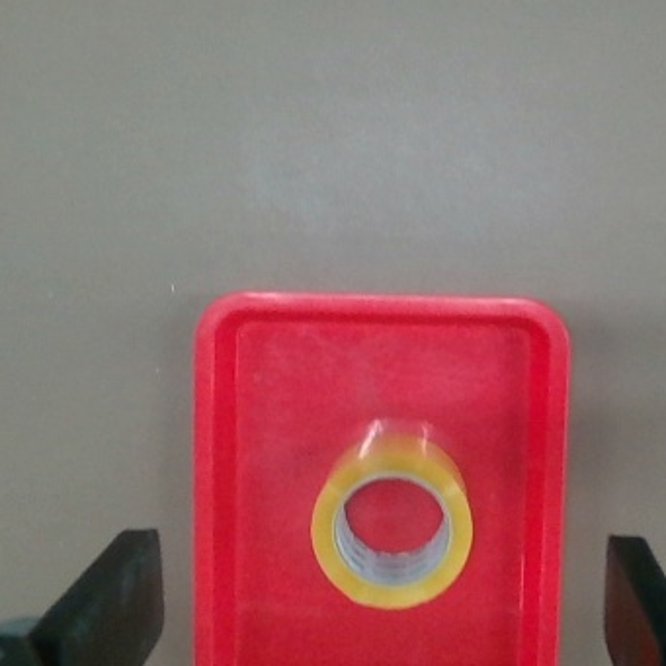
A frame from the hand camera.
sideways and up-down end effector shift to the tape seen at (377,579): 30 millimeters left, 194 millimeters down
the red tray seen at (303,374) left-right relation to gripper: left
TCP to the tape seen at (377,579) along tool axis: 349 millimeters
the red tray seen at (303,374) ahead of fingertips along the gripper's axis: 396 millimeters
